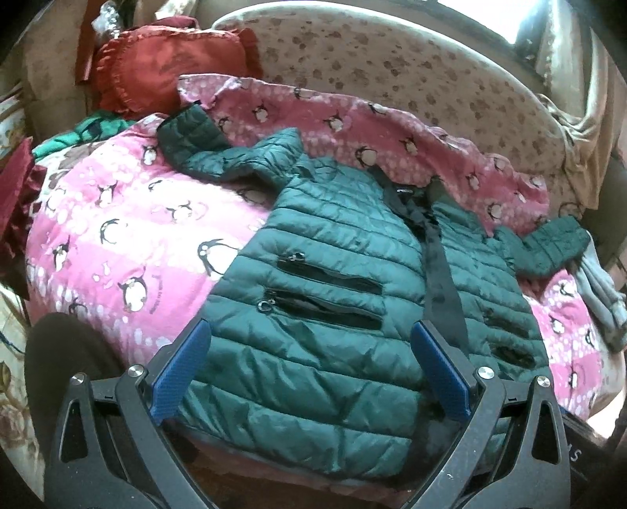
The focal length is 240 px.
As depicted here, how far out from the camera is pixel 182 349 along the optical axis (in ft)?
0.269

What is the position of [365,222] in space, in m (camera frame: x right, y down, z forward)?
(0.077, -0.049, 0.329)

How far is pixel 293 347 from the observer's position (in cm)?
18.8

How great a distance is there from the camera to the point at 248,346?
183 millimetres

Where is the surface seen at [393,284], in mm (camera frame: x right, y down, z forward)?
(88, 29, 246)

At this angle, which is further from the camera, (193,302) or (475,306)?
(475,306)

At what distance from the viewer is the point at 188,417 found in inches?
5.82

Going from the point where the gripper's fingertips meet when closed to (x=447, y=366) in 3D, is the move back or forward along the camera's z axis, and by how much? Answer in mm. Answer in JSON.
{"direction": "back", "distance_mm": 57}

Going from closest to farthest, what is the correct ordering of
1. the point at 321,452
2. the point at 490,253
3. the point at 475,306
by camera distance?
the point at 321,452, the point at 475,306, the point at 490,253

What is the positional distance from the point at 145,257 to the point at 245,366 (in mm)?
194

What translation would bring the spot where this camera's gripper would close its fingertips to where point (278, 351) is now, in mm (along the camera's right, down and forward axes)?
(-25, 41, 52)

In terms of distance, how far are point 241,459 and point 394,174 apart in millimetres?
579

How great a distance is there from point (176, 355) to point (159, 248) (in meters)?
0.234

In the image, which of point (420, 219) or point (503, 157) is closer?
point (420, 219)

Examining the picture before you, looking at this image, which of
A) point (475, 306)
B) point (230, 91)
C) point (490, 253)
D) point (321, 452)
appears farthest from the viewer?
point (230, 91)

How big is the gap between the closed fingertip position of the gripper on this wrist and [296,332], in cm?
7.4

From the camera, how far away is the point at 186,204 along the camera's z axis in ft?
1.088

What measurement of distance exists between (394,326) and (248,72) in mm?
699

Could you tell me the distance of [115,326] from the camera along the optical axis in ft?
0.644

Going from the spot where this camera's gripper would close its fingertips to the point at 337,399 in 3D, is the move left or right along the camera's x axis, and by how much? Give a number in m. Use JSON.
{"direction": "right", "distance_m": 0.021}

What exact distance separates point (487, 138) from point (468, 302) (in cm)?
53.5

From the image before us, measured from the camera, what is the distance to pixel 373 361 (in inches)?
7.06

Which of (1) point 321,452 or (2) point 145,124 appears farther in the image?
(2) point 145,124

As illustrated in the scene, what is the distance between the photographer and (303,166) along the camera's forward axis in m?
0.378

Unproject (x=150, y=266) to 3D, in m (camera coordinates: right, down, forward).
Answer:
(-0.190, 0.012, 0.244)

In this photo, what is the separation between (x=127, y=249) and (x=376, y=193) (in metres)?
0.428

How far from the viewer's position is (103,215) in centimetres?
27.6
